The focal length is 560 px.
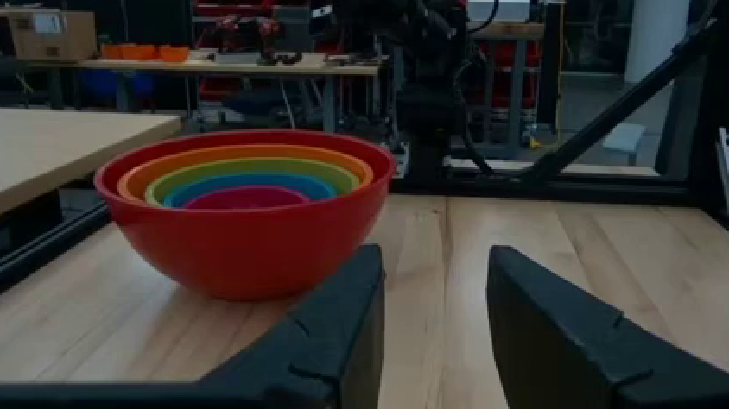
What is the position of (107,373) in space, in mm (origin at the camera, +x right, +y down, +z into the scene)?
(-180, 119, 409)

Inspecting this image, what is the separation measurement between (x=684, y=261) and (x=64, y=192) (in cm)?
79.0

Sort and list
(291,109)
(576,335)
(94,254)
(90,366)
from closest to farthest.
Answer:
(576,335) < (90,366) < (94,254) < (291,109)

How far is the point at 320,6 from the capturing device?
2.086ft

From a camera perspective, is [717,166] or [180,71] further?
[180,71]

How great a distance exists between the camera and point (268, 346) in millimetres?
68

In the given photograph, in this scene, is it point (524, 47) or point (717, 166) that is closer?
point (717, 166)

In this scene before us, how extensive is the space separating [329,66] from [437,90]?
1.950 meters

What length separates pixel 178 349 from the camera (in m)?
0.434

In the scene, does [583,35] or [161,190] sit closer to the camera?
[161,190]

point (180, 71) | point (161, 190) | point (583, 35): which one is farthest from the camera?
point (583, 35)

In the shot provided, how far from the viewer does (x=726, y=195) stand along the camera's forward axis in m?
0.646

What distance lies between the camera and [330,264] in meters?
0.473

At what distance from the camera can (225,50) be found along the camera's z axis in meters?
2.901

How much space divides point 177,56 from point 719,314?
2.678 metres

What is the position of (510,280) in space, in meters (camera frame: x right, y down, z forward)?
(0.024, 0.012, 0.090)

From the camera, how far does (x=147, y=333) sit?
45.5 cm

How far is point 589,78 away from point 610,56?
27.9cm

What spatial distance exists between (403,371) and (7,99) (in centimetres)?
361.0

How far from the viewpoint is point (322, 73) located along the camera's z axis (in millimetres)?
2495

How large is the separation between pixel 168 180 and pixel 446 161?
0.371m

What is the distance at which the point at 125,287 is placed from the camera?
526 millimetres

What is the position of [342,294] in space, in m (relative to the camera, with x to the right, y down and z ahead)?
(-0.003, 0.013, 0.083)
